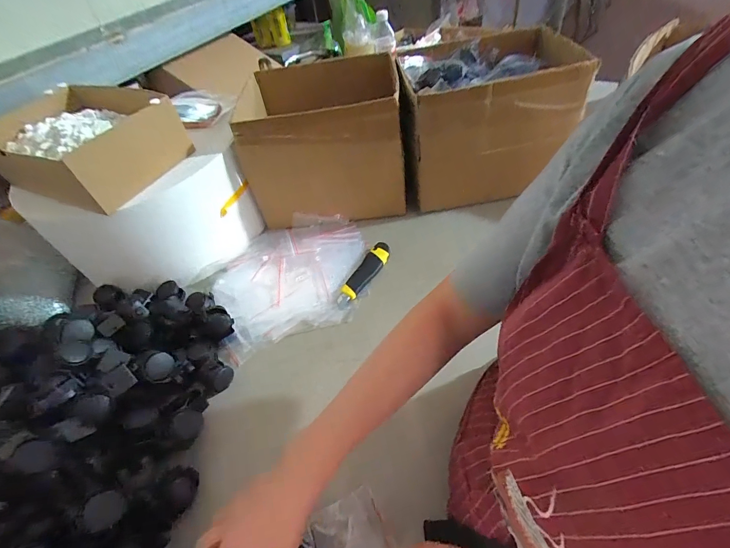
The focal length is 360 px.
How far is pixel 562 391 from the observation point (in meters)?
0.218

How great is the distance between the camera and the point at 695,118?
0.195m

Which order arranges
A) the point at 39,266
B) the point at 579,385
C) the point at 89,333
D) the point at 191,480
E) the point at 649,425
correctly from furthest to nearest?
the point at 39,266 > the point at 89,333 > the point at 191,480 > the point at 579,385 > the point at 649,425

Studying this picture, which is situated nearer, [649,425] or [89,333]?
[649,425]

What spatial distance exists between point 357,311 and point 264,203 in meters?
0.308

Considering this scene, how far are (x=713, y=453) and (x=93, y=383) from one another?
0.610 m

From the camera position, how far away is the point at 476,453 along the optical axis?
0.348m

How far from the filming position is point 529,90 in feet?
2.057

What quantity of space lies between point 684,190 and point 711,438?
0.120 metres

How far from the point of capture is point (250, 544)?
34.5 cm

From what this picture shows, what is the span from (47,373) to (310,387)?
35.8 cm

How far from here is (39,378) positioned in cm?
49.4

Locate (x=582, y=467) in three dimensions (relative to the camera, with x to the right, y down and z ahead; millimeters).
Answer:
(117, 104, 196)

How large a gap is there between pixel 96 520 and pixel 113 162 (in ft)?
1.741

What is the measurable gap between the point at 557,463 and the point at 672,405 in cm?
7.1

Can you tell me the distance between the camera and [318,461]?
37.9 cm

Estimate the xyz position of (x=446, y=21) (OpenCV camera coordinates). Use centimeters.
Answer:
(27.6, -85.2, 123.6)

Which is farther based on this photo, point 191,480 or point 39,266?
point 39,266

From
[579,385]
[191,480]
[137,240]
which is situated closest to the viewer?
[579,385]

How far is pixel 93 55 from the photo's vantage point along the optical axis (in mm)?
802

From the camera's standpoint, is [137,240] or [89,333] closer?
[89,333]

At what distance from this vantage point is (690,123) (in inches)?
7.74

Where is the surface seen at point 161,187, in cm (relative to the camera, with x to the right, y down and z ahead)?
(-34.8, -14.8, 61.8)
